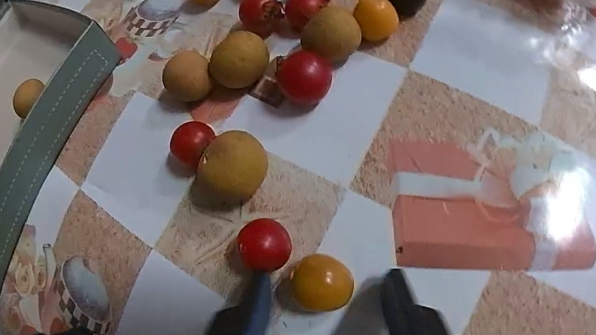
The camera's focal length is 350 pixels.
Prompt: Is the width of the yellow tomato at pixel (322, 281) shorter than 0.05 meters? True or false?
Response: true

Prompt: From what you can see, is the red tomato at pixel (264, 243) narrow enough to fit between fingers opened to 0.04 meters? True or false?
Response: true

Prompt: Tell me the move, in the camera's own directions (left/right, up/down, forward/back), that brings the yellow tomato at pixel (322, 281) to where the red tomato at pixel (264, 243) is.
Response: left: 0.020 meters / up: 0.012 meters / forward: 0.005 meters

